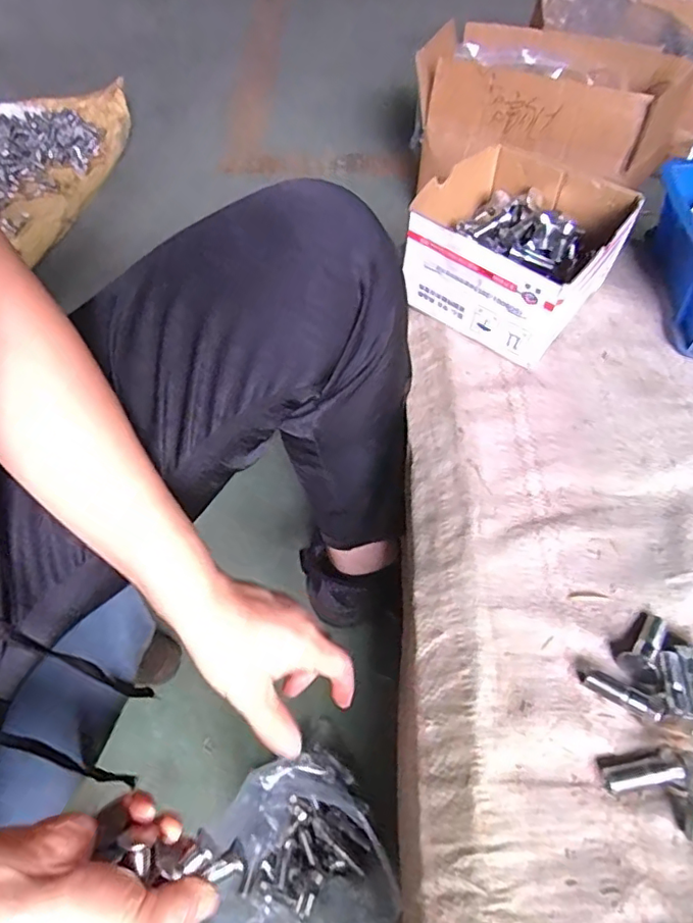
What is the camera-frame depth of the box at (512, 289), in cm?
46.9
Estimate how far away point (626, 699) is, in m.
0.290
